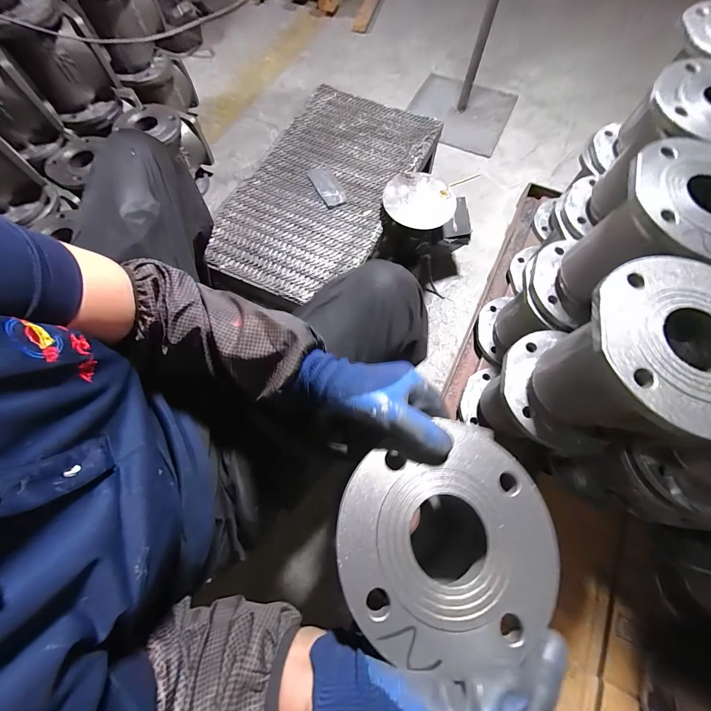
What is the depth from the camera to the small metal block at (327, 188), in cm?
75.9
